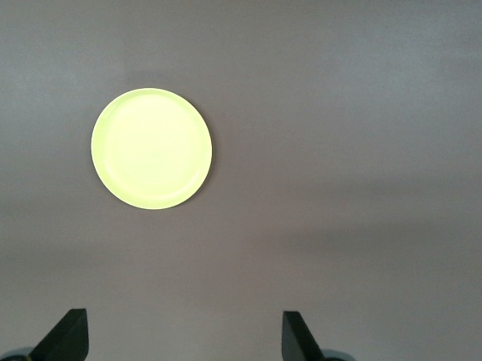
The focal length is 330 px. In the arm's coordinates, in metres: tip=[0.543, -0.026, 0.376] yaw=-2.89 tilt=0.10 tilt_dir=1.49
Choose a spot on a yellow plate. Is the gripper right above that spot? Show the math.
Yellow plate: at (150, 142)
Where the gripper would land: (209, 187)
Offset right in the picture ≈ -0.090 m
Offset up in the picture ≈ 0.072 m
Picture right, in the arm's axes = (cos(yaw), sin(yaw)) = (cos(-2.89), sin(-2.89)) = (-0.969, -0.249)
Picture up, in the arm's axes = (-sin(yaw), cos(yaw)) = (0.249, -0.969)
Move = offset right · picture right + offset up · picture up = -0.090 · (-0.969, -0.249) + 0.072 · (0.249, -0.969) = (0.105, -0.047) m
Goal = tip + move = (0.543, -0.026) + (0.105, -0.047) = (0.648, -0.073) m
Distance to move = √(0.105² + (-0.047)²) = 0.115 m
Lined up (within 0.02 m)? 0.115 ≥ 0.02, so no
